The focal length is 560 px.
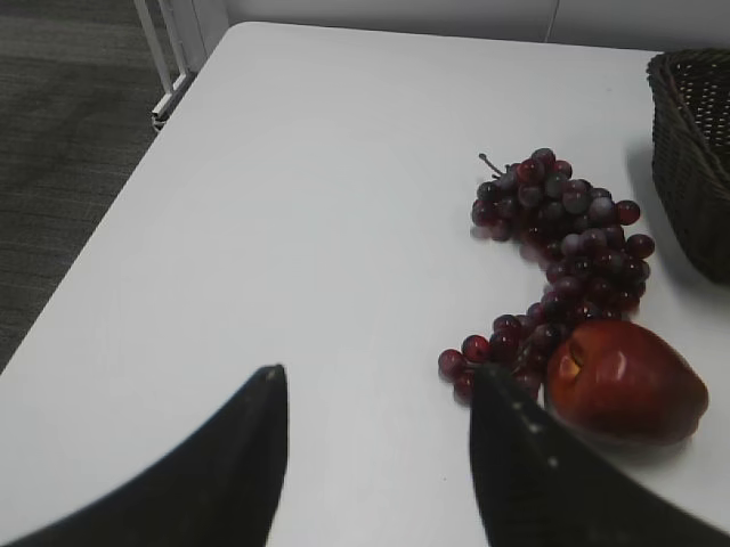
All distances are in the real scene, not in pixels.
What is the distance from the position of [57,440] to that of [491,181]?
339 millimetres

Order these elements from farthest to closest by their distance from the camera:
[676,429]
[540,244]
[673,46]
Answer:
[673,46] > [540,244] > [676,429]

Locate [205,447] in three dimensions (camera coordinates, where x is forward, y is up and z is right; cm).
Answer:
(9.0, -3.0, -2.6)

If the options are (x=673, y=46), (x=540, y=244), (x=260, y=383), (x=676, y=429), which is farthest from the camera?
(x=673, y=46)

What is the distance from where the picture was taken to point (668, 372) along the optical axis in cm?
29.6

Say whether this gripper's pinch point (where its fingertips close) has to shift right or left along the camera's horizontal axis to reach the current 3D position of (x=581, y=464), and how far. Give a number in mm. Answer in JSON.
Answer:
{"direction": "right", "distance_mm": 27}

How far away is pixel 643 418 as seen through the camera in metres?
0.298

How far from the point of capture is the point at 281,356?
14.52 inches

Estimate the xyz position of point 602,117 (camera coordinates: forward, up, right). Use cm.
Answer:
(52.6, 13.1, 21.9)

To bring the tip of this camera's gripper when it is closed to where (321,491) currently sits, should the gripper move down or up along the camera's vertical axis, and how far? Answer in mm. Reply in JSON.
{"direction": "down", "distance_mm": 98}

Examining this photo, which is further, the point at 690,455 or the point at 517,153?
the point at 517,153

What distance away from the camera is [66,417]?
0.345m

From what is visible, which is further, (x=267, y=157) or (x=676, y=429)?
(x=267, y=157)

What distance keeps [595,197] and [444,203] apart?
0.115m

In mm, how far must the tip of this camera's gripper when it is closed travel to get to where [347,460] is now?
221

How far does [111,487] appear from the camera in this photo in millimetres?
78

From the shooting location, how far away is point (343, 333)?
0.379m

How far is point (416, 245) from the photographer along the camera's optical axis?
428mm

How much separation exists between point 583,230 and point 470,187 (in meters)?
0.105

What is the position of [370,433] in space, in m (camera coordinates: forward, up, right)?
(0.334, -0.105, 0.001)

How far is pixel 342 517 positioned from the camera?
0.998 feet

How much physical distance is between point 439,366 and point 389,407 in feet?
0.138

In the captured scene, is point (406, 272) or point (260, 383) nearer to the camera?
point (260, 383)

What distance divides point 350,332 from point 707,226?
0.250m

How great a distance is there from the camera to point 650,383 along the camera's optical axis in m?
0.295

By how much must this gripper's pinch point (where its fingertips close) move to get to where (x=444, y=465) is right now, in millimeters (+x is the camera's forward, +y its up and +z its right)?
(201, -86, 41)

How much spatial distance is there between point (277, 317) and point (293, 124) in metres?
0.220
